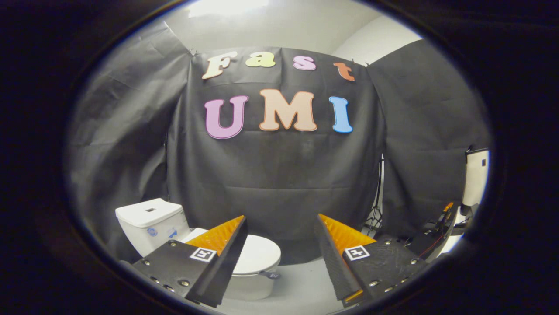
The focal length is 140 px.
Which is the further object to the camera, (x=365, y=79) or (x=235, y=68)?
(x=365, y=79)

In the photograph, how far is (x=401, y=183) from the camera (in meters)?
0.823

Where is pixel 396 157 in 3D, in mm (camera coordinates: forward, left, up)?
(866, -890, 53)

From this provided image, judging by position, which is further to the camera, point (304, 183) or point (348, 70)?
point (348, 70)

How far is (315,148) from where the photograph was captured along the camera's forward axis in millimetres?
856

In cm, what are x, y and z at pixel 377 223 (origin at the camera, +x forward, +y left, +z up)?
(102.3, -89.7, -65.9)

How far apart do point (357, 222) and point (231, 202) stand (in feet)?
3.080

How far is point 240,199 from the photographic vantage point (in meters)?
0.810

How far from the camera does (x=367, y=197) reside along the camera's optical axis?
928 millimetres

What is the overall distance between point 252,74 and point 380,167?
1270mm

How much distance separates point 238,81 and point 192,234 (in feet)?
3.647

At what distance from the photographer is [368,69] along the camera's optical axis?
965 mm

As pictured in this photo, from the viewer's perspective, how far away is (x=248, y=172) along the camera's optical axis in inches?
32.55

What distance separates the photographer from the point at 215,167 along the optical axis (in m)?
0.830

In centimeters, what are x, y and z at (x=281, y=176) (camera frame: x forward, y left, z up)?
(83.1, 0.7, -8.6)

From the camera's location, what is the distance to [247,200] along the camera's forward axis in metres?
0.810

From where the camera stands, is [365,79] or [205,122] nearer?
[205,122]

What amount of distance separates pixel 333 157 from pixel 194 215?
3.380 ft

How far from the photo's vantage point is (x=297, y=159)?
0.841 m

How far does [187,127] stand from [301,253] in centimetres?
130.5

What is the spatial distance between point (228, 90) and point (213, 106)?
0.522 ft
